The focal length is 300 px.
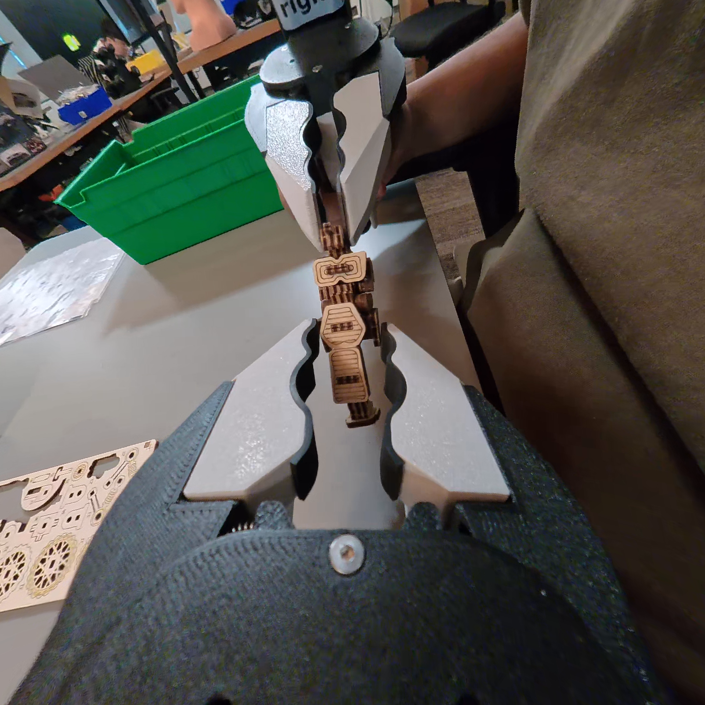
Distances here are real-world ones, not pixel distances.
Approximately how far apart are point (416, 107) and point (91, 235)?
618 mm

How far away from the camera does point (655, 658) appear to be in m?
0.116

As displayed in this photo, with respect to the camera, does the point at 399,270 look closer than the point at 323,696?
No

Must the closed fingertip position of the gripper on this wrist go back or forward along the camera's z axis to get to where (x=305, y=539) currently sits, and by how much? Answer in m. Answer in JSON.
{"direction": "back", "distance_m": 0.101}

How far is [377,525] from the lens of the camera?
0.505 feet

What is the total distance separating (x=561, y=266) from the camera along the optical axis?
143mm

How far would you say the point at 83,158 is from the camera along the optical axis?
2.024 meters

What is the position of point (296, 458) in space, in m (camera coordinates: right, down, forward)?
(-0.013, 0.025, 0.070)

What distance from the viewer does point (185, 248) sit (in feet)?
1.333

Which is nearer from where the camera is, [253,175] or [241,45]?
[253,175]

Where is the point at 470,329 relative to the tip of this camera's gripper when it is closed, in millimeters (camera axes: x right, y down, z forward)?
(84, -2, 58)

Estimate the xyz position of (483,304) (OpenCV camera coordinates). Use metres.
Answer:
(0.077, -0.028, 0.174)

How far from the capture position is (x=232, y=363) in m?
0.253

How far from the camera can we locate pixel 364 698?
37 mm

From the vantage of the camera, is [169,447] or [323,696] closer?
[323,696]

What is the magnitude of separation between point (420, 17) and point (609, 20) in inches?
92.17

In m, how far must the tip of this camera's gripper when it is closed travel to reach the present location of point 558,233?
0.101

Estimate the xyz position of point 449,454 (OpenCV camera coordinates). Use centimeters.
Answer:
(2.4, 2.5, 7.2)

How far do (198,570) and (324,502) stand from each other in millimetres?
130

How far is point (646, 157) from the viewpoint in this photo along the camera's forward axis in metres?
0.094

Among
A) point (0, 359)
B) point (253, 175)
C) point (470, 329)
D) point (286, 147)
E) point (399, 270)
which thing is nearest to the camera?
point (286, 147)

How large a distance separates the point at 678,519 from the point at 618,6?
0.588 ft

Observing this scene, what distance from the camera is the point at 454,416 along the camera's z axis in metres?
0.083

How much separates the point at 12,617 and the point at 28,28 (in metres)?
7.377

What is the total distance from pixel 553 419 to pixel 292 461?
122 mm

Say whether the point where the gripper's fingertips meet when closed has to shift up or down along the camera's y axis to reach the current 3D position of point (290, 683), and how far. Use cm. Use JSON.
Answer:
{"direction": "down", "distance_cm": 5.7}

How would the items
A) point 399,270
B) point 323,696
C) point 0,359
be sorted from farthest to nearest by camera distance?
point 0,359 → point 399,270 → point 323,696
